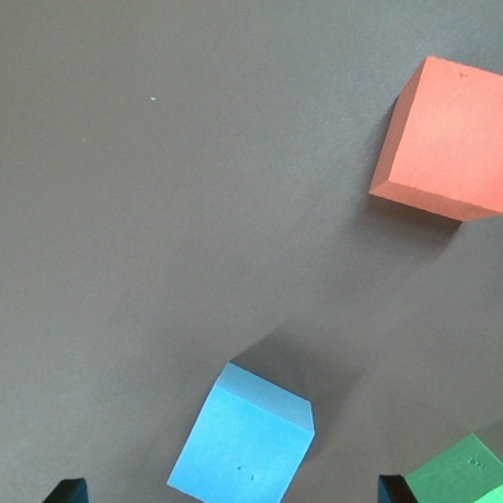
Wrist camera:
Q: Starting your eye at the blue block at pixel (250,438) in the image and moving it to the orange block at pixel (461,123), does your gaze move left or right?
A: right
Q: If things can only be pushed rightward in the camera's view, which of the orange block at pixel (461,123) or the blue block at pixel (250,438) should be pushed to widen the gap between them?
A: the orange block
